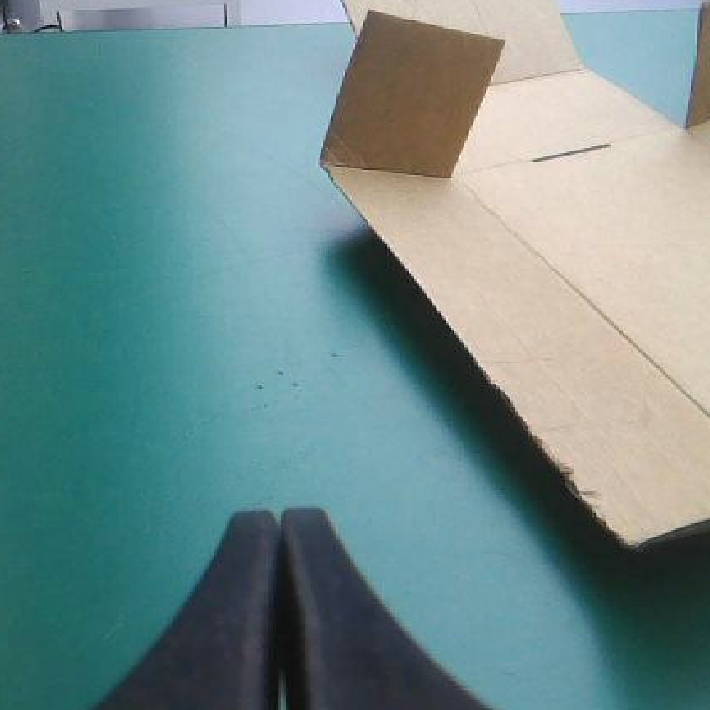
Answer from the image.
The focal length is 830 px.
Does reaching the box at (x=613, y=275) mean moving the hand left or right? right
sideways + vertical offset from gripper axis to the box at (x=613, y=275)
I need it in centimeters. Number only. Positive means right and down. (17.5, 4.3)
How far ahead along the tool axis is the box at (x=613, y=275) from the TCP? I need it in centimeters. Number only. 31.1
